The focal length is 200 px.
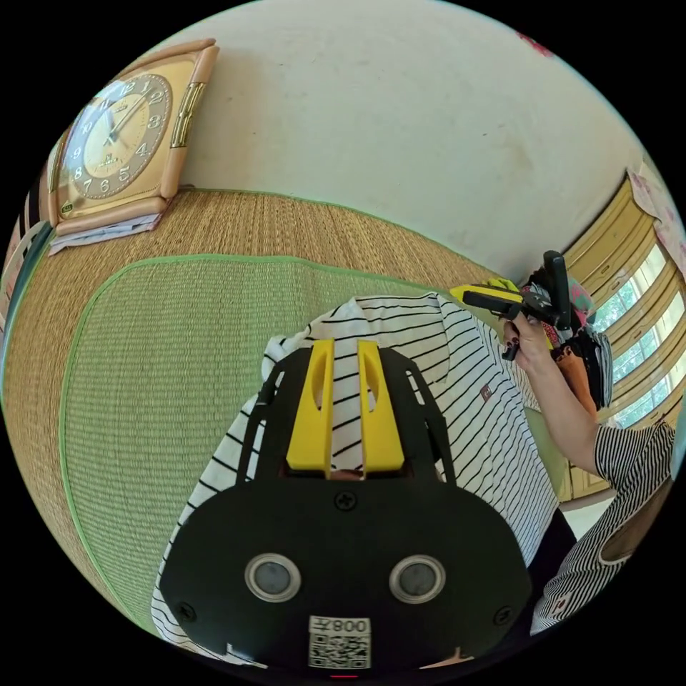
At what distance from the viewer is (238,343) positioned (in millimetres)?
212

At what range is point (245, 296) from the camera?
0.795ft

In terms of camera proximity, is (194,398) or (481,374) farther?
(481,374)

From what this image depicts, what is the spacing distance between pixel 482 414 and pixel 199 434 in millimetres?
445

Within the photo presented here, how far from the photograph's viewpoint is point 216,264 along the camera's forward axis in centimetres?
24.1

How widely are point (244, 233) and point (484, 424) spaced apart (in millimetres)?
565

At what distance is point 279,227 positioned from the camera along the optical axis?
32.9cm

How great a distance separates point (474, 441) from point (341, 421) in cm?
25.2

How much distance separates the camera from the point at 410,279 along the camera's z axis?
0.438 meters

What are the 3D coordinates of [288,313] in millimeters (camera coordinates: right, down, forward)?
(-75, -48, 253)

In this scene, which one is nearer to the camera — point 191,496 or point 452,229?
point 191,496

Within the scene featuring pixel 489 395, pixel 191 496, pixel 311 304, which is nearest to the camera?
pixel 191 496

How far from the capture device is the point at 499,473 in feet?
0.914

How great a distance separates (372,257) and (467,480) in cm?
45.7

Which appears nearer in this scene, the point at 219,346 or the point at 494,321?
the point at 219,346

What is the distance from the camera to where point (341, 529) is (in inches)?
1.60

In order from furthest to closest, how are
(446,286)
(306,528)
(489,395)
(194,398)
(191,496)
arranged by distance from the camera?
1. (446,286)
2. (489,395)
3. (194,398)
4. (191,496)
5. (306,528)

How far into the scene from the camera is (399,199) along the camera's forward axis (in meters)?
0.475

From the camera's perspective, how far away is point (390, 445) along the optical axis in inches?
2.66

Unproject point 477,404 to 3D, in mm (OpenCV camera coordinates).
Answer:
(254, 105, 333)

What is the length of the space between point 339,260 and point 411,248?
0.292m

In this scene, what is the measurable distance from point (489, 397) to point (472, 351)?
0.355ft

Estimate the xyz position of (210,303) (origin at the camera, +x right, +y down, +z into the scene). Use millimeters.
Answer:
(-171, -59, 216)
